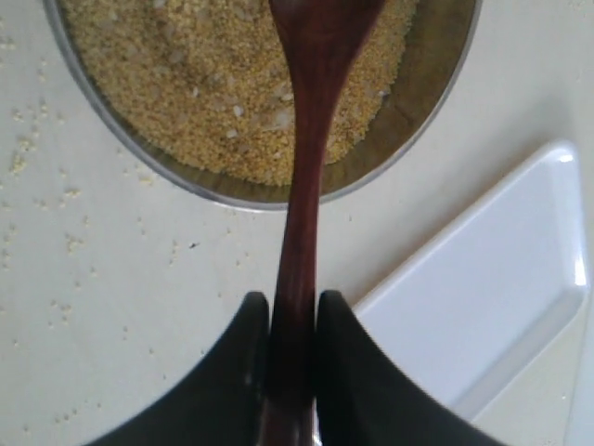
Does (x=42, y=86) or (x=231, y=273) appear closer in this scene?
(x=42, y=86)

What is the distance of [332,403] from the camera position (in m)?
0.09

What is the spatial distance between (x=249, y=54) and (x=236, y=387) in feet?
0.36

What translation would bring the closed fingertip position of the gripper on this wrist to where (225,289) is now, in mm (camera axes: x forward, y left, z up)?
(109, 34, -11)

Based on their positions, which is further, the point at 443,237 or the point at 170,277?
the point at 443,237

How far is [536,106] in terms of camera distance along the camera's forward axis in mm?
302

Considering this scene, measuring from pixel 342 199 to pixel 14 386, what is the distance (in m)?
0.17

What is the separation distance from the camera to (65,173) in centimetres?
17.5

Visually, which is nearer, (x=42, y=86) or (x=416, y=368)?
(x=42, y=86)

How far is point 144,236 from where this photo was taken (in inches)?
7.84

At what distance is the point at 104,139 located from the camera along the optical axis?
0.18 metres

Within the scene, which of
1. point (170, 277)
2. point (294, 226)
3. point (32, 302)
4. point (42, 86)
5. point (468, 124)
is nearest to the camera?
point (294, 226)

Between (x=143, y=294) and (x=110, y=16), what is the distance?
126 millimetres

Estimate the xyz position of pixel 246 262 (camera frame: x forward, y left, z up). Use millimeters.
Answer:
(230, 24, -29)

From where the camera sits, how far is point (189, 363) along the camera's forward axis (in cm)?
23.4

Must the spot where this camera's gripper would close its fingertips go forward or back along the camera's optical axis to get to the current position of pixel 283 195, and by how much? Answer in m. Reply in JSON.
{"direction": "forward", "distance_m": 0.037}

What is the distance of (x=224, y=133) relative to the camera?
15.2 centimetres

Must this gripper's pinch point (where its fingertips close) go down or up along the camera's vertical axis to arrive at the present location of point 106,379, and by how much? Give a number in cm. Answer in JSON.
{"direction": "down", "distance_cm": 4.9}

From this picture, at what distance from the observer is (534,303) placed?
38.6 cm

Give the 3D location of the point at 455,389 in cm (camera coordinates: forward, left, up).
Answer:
(36.9, -12.8, -14.8)

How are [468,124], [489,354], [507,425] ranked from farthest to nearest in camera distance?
[507,425]
[489,354]
[468,124]

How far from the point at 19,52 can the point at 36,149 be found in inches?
1.32

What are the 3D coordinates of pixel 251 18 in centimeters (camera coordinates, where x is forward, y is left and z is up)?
(15.1, 1.4, 6.1)

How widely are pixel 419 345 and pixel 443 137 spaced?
15.0cm

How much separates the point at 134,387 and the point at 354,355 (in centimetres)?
17.3

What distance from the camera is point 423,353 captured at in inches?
13.02

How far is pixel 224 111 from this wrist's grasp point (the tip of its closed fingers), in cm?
7.2
